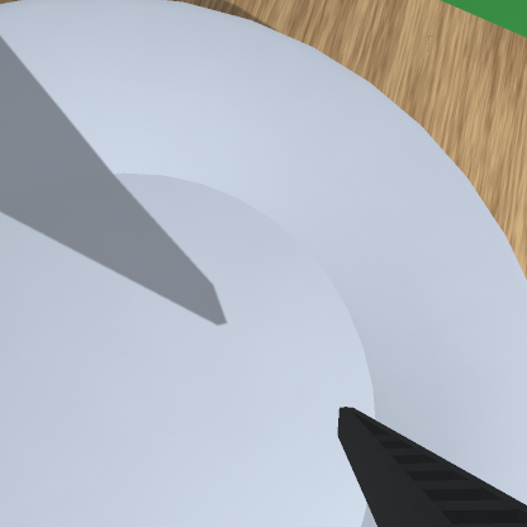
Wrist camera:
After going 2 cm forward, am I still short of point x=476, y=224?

Yes.

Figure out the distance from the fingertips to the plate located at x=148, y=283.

4 cm.

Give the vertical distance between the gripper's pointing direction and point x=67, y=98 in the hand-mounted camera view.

8 cm up.

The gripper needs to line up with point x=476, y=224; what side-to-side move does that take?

10 cm to the right.

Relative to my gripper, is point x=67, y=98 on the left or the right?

Left.

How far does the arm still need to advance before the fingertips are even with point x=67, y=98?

4 cm.

